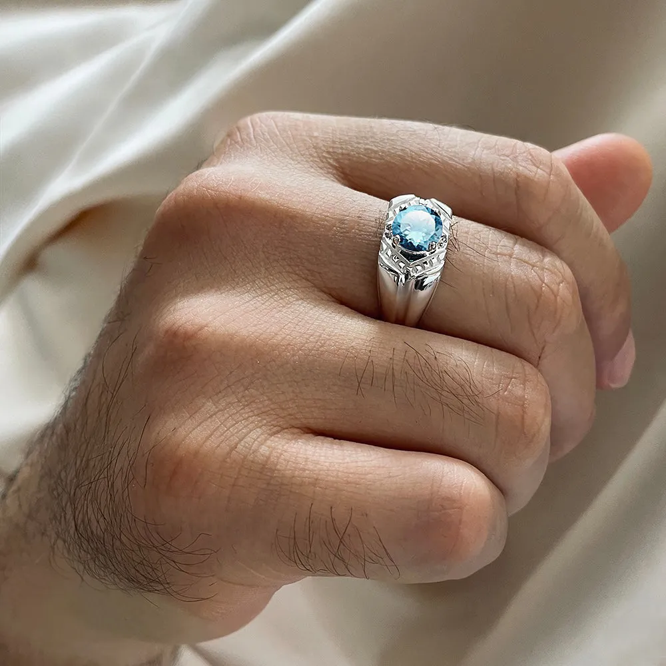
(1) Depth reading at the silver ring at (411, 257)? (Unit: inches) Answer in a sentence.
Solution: The silver ring at (411, 257) is at a depth of 7.3 inches.
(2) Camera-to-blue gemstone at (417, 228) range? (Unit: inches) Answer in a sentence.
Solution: In this image, the depth of the blue gemstone at (417, 228) is roughly 7.4 inches.
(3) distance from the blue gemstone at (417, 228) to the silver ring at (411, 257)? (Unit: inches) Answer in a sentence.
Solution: The vector from the blue gemstone at (417, 228) to the silver ring at (411, 257) has a length of 0.2 inches.
